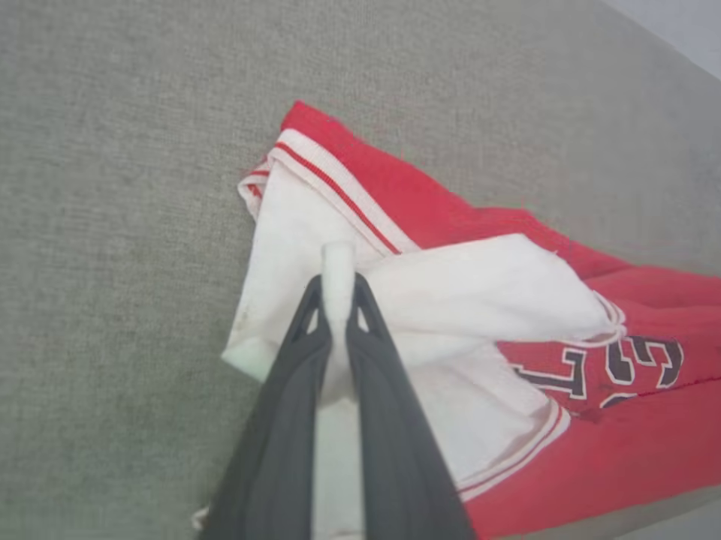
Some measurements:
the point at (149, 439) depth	0.13 m
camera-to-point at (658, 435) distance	0.24 m
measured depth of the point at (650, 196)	0.28 m
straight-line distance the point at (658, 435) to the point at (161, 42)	0.36 m
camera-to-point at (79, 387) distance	0.12 m
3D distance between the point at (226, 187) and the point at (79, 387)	0.09 m
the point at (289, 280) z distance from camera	0.14 m
